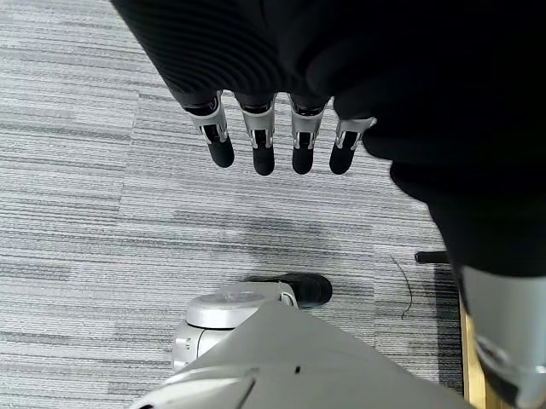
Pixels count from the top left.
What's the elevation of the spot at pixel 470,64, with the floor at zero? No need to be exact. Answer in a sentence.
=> It's 0.54 metres up.
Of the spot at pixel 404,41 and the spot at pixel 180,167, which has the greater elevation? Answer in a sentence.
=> It's the spot at pixel 404,41.
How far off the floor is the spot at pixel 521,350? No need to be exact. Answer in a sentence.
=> Its height is 0.48 metres.
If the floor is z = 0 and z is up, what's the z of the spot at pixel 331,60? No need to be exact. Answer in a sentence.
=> It's 0.53 metres up.
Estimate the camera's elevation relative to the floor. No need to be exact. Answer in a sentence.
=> It's 0.58 metres up.
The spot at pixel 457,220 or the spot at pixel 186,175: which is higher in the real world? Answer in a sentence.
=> It's the spot at pixel 457,220.
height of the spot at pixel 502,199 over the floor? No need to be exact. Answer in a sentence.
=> Its height is 0.52 metres.
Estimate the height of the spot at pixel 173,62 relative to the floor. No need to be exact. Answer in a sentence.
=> It's 0.50 metres up.
